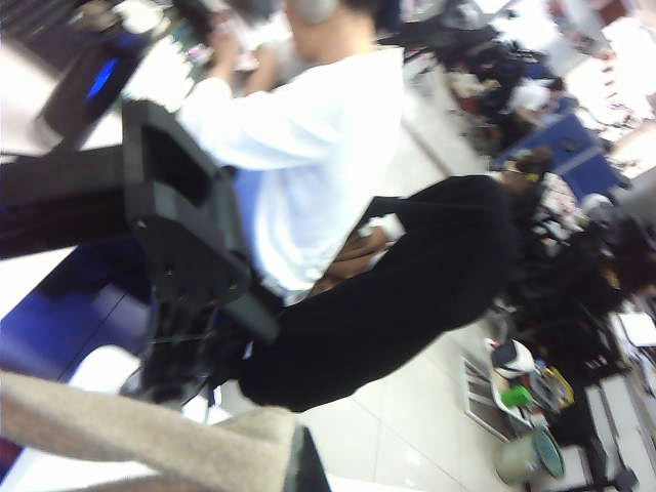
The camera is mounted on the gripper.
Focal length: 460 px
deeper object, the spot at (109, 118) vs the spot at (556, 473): the spot at (556, 473)
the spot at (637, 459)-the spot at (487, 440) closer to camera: the spot at (637, 459)
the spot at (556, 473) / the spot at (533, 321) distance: 1.1m
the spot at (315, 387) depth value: 1.0m
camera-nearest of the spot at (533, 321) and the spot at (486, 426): the spot at (486, 426)
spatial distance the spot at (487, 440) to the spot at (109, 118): 2.7m
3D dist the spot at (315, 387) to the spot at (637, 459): 2.2m
